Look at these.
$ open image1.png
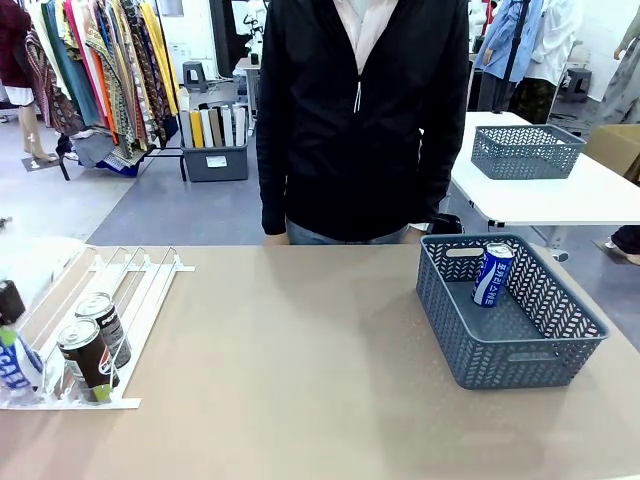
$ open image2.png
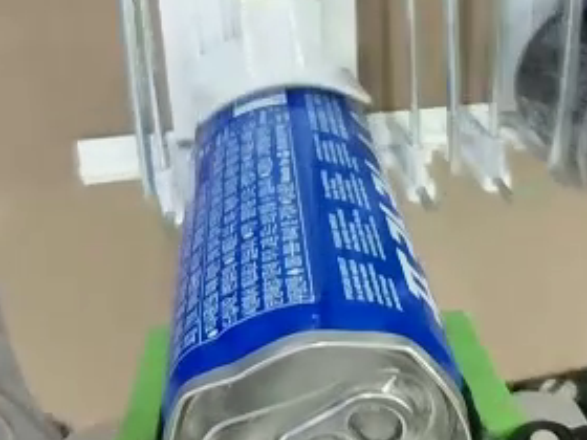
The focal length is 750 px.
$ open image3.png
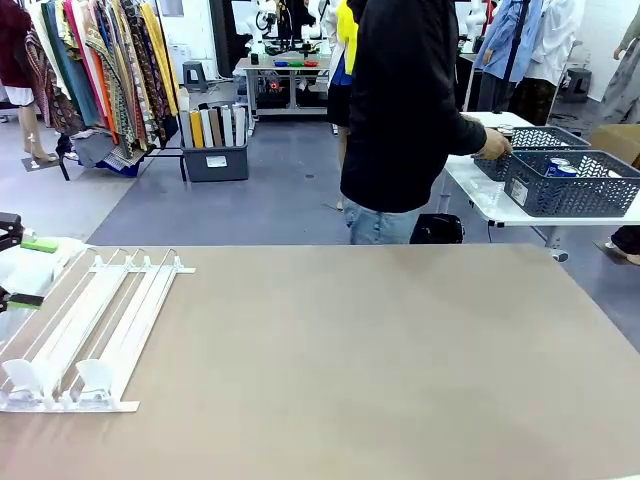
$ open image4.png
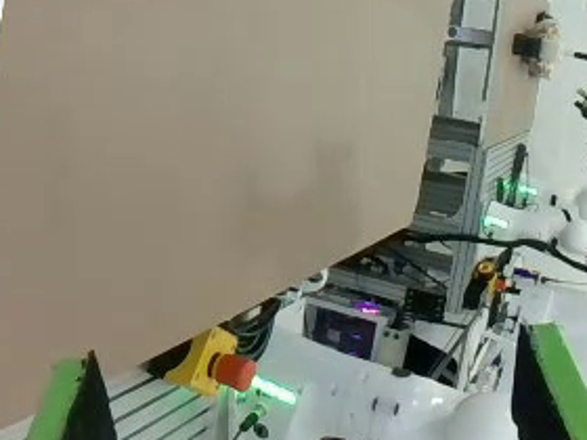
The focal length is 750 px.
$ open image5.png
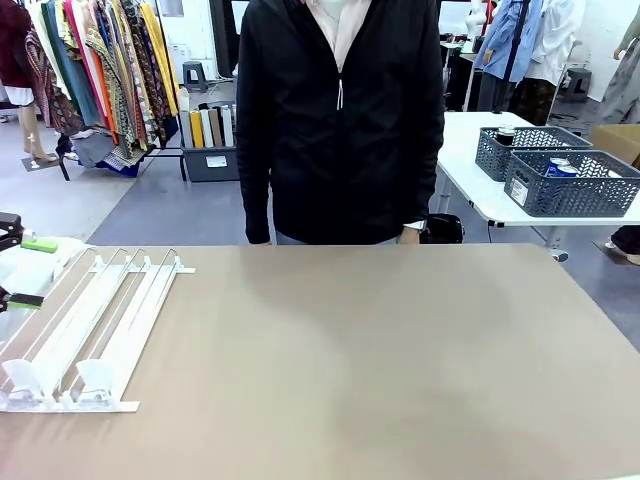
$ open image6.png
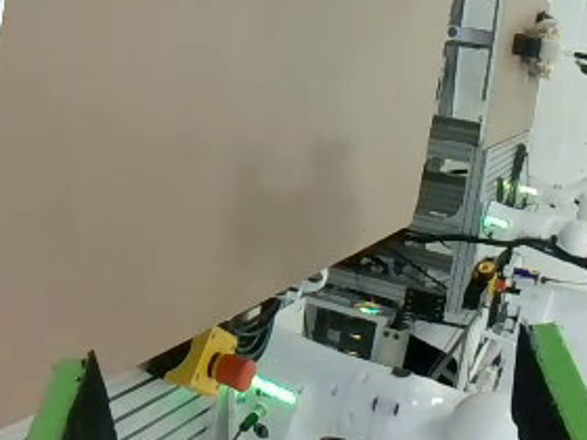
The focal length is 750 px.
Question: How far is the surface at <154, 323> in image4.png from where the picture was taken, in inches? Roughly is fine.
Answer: approximately 22 in

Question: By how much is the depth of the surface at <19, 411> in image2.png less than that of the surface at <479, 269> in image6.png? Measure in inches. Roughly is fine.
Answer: 52 in

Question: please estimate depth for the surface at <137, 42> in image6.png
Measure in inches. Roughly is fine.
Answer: approximately 18 in

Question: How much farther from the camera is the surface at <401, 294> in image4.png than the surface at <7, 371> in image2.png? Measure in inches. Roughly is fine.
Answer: 58 in

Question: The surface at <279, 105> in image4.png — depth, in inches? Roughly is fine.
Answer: approximately 25 in

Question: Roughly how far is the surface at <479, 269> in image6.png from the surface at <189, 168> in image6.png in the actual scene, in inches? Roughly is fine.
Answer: approximately 94 in

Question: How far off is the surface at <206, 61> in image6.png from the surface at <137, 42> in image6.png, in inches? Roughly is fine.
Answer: approximately 3 in

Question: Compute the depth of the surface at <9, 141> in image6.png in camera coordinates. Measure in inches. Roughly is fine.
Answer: approximately 15 in

